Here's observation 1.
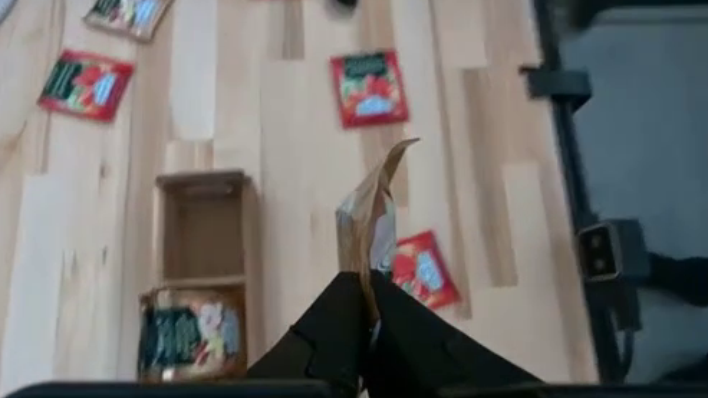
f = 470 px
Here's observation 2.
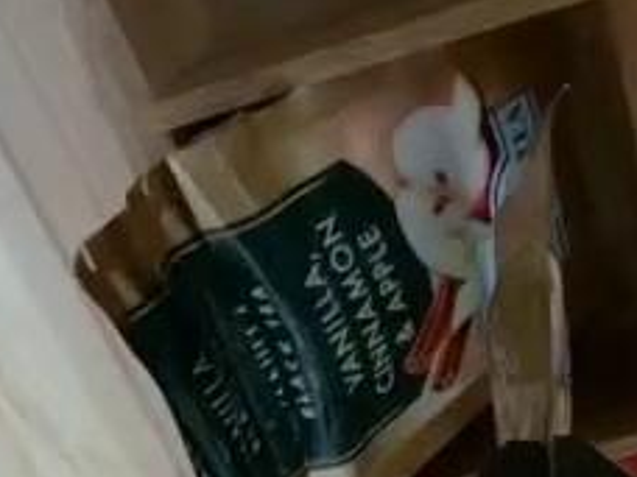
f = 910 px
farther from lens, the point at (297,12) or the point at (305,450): The point at (297,12)
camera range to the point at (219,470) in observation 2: 13.4cm
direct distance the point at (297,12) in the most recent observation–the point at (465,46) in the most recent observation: 3.7cm
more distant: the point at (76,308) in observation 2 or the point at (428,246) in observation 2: The point at (76,308) in observation 2
